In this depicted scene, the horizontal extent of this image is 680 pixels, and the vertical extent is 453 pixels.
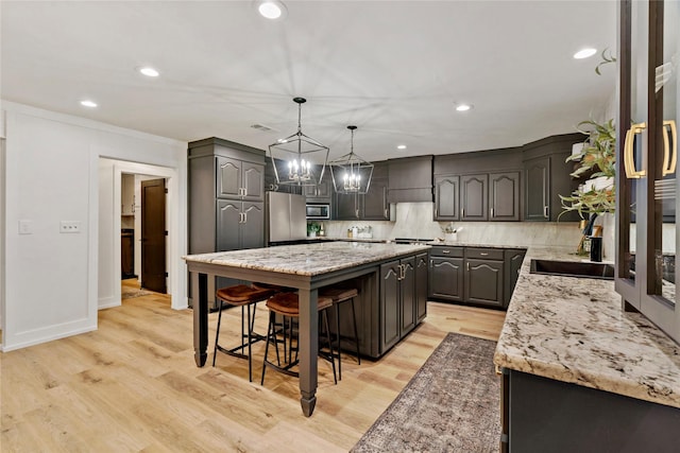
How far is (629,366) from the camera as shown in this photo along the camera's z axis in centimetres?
65

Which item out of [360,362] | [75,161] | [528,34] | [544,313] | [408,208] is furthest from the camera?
[408,208]

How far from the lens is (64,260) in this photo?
134 inches

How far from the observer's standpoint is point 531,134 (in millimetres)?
3959

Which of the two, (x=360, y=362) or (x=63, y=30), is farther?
(x=360, y=362)

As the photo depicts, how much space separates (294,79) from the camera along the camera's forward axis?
2.45 m

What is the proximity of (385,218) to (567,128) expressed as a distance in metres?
2.91

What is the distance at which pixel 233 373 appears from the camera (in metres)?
2.57

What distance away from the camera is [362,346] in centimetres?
281

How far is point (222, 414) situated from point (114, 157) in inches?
130

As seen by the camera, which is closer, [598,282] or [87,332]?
[598,282]

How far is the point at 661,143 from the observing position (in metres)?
0.76

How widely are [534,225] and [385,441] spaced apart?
163 inches

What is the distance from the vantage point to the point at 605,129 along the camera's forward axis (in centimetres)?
178

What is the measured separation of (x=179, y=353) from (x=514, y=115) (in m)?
4.06

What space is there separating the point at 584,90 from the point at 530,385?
2.93 metres

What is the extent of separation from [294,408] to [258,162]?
3.73 meters

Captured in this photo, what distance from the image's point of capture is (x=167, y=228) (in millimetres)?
5293

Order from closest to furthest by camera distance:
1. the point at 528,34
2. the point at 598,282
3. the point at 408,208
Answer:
the point at 598,282 < the point at 528,34 < the point at 408,208

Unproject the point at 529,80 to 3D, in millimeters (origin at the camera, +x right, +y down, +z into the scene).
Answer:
(1470, -1136, 2453)

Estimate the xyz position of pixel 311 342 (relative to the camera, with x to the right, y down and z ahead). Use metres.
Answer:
(-0.18, 0.75, 2.05)

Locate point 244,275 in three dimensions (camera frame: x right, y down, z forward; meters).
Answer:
(-0.70, 0.36, 2.34)

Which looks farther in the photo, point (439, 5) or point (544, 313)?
point (439, 5)
